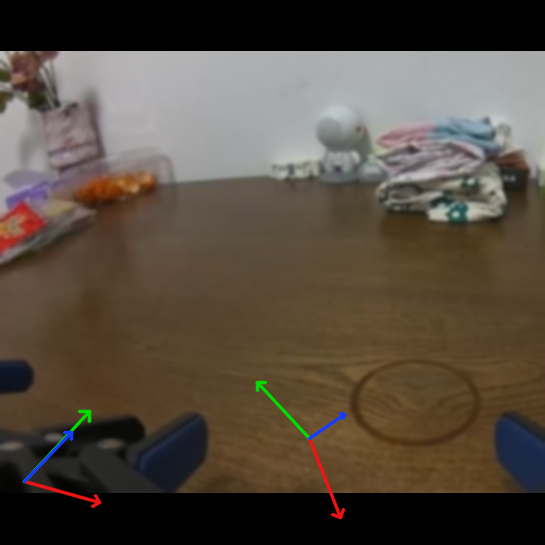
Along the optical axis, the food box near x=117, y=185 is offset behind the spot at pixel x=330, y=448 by 69.7 cm.
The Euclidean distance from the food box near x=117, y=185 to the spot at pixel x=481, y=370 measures 85.2 cm.
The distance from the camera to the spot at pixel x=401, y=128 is 52.5 cm.
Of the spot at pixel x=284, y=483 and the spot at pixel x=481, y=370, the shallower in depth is the spot at pixel x=284, y=483.
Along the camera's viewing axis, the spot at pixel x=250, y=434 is 25.0 cm out.
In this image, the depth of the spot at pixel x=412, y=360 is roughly 28.5 cm.
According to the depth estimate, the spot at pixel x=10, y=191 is 89.8 cm from the camera.
